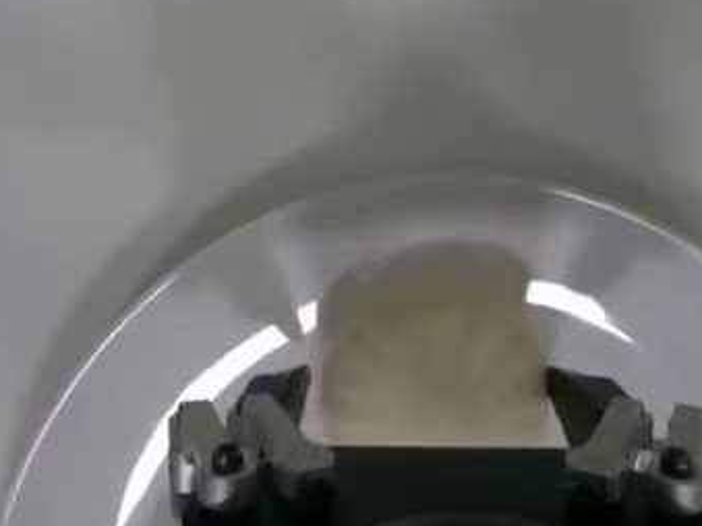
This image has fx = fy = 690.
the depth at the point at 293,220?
23.6 cm from the camera.
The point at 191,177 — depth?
The point at 191,177 sits about 25.8 cm away.
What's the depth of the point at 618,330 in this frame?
Looks like 24.9 cm.
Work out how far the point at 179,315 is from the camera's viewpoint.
Roughly 24.2 cm.
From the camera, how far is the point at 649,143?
Somewhere near 25.7 cm.
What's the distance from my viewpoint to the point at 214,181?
The depth is 25.8 cm.
